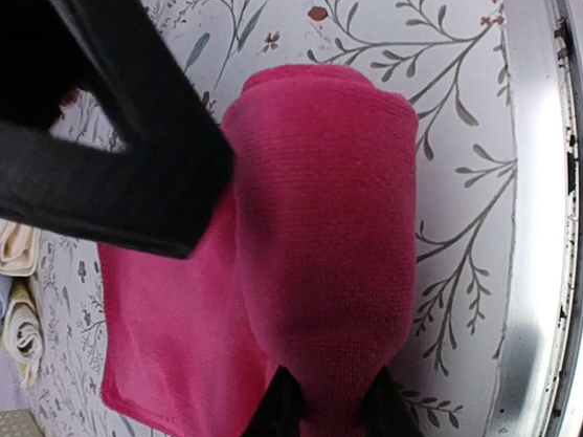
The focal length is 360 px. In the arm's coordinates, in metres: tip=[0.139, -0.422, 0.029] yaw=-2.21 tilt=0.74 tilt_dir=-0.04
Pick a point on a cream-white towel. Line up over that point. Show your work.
Cream-white towel: at (26, 238)
Spot straight below the gripper: (332, 374)
Error right in the image ≈ -0.368 m
Error up in the image ≈ 0.032 m
Image right, in the arm's axes = (cos(yaw), sin(yaw)) = (cos(-2.21), sin(-2.21)) = (-0.597, -0.803)
Image up, in the arm's axes = (-sin(yaw), cos(yaw)) = (0.803, -0.597)
Move = error right * image right + error up * image up = -0.368 * (-0.597, -0.803) + 0.032 * (0.803, -0.597) = (0.245, 0.276) m
Goal = tip + move = (0.139, -0.422) + (0.245, 0.276) = (0.384, -0.146) m
Length of the move = sqrt(0.245^2 + 0.276^2) = 0.369 m
Lined up before moving (within 0.02 m)? 0.369 >= 0.02, so no
